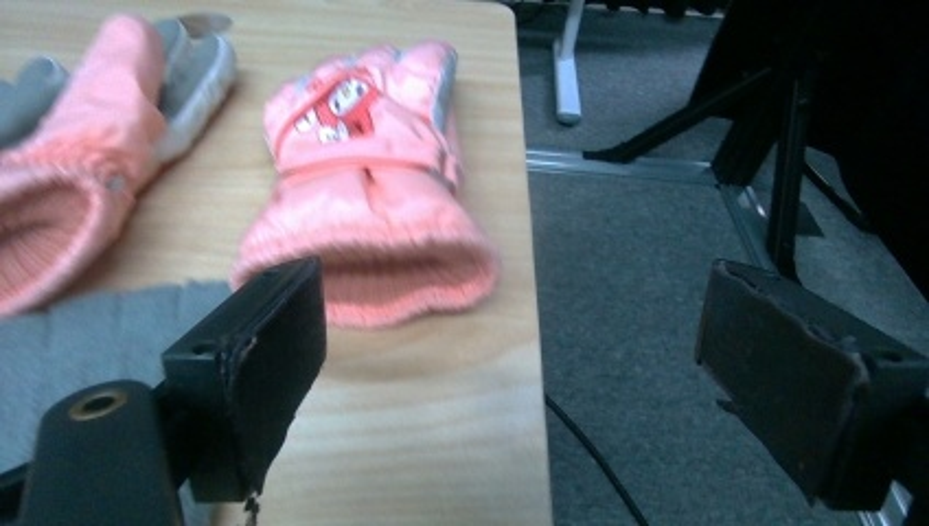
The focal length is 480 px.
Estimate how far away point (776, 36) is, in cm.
103.3
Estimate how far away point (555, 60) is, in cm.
157.0
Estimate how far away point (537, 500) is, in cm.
15.5
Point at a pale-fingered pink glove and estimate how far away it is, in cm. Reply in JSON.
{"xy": [75, 172], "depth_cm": 17.7}
